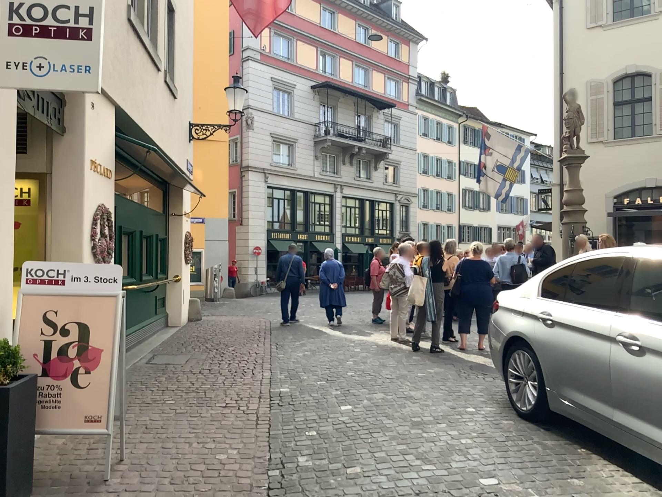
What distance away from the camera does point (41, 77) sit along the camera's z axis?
333cm

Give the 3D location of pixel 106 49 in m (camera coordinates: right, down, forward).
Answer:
(-1.35, -1.23, 3.40)

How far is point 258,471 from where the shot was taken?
12.0 ft

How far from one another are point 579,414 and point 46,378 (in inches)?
141

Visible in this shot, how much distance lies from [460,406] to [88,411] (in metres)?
3.11

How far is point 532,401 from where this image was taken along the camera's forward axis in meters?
4.45

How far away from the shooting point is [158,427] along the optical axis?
14.4ft

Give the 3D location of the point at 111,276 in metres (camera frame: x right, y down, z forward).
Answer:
(-1.44, 0.19, 3.72)

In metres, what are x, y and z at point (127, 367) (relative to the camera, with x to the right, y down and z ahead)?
(-1.37, 0.82, 3.81)

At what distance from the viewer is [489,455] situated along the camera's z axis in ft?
12.4

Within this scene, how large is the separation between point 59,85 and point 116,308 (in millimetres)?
1429

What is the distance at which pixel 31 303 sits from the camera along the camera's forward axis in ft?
11.7

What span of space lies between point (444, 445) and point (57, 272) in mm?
2964

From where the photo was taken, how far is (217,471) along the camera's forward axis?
3656mm

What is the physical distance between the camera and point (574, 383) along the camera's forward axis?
386 cm

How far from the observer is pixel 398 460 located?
12.2 feet
